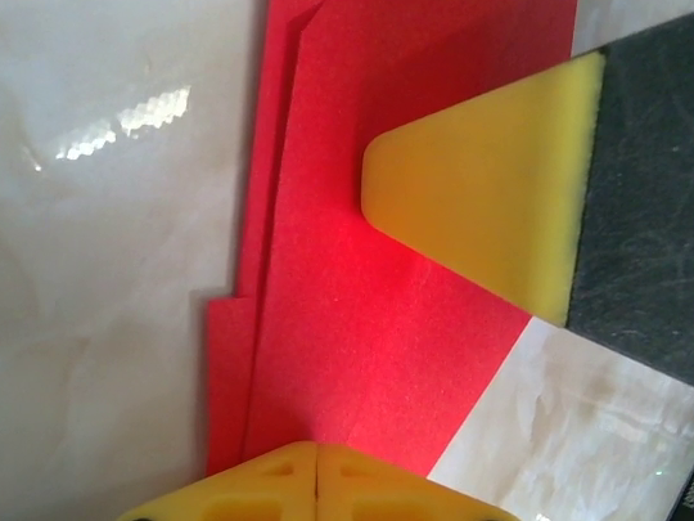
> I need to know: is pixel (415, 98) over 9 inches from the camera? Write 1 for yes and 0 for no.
0
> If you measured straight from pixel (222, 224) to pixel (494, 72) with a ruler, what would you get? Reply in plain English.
roughly 2.8 inches
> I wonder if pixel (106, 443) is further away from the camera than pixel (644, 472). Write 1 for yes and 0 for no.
0
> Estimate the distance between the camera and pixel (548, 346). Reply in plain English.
Somewhere near 6.2 inches.
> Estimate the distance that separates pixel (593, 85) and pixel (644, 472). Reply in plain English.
Around 10.1 inches, point to point.
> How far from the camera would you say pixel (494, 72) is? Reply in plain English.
Its depth is about 4.5 inches.
